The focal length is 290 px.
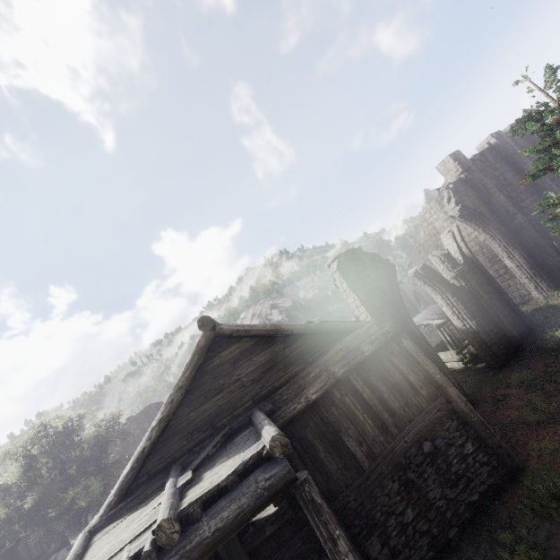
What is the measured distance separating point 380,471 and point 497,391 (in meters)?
8.10

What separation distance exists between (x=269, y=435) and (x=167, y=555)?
2.40m

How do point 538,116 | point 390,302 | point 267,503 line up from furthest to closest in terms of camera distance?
point 390,302 > point 538,116 > point 267,503

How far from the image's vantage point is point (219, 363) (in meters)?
7.89

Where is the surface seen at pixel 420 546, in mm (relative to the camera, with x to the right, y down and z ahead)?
(3416, 6475, 6943)

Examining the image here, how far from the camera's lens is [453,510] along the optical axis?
7317mm

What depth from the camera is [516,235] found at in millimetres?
18845

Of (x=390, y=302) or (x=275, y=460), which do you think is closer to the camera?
(x=275, y=460)

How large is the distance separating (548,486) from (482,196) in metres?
18.3

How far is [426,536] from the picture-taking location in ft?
23.1

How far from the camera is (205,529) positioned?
16.0 ft

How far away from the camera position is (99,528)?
635cm

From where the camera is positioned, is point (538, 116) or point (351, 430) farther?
point (538, 116)

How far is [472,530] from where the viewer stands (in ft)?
22.8

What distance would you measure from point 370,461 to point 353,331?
3.43 metres

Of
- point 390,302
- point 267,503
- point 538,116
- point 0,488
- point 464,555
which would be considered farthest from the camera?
point 0,488

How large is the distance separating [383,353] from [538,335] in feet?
38.6

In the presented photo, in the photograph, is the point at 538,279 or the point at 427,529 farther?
the point at 538,279

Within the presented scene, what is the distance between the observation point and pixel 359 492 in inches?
283

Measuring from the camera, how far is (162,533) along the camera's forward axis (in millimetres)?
4822

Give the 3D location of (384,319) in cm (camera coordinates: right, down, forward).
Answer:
(455, 173, 1243)

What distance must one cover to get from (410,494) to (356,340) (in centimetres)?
403

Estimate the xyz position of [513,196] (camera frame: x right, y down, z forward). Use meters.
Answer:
(16.71, -5.91, 20.53)
